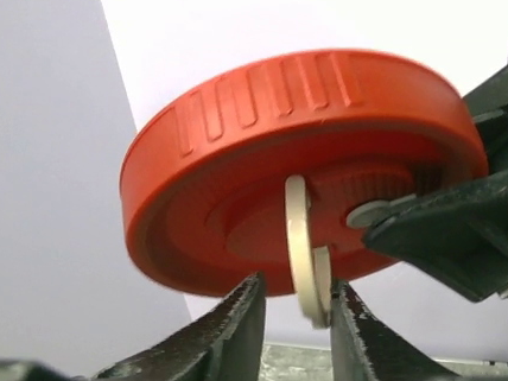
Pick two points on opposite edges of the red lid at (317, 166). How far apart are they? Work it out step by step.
True span ~ 9.7 cm
Opposite edges: (124, 211), (476, 131)
Span in the image = sqrt((476 - 124)**2 + (211 - 131)**2) = 361 px
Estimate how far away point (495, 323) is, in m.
0.813
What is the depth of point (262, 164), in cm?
12.3
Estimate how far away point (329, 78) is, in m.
0.106
